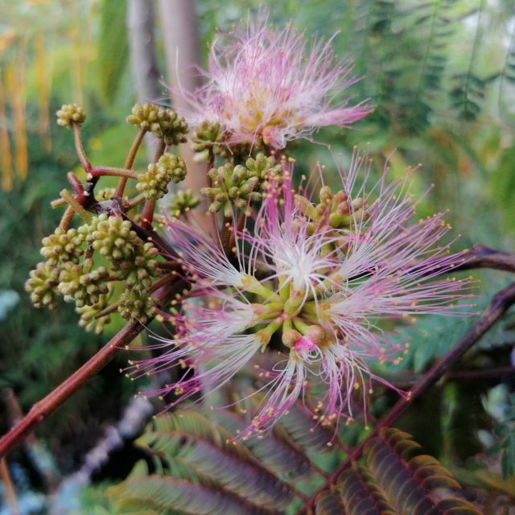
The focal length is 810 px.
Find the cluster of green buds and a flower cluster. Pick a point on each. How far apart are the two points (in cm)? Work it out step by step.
Cluster of green buds: at (93, 277), depth ≈ 13.8 cm
Flower cluster: at (308, 294), depth ≈ 15.7 cm
Gap in the image plane ≈ 3.8 cm
Depth gap = 15.7 - 13.8 = 1.9 cm
Total distance = sqrt(gap in the image plane^2 + depth gap^2) = sqrt(3.8^2 + 1.9^2) = 4.2 cm
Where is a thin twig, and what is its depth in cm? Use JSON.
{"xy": [129, 161], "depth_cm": 14.8}
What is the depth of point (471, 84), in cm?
21.8
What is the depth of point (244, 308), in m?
0.159
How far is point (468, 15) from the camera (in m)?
0.219
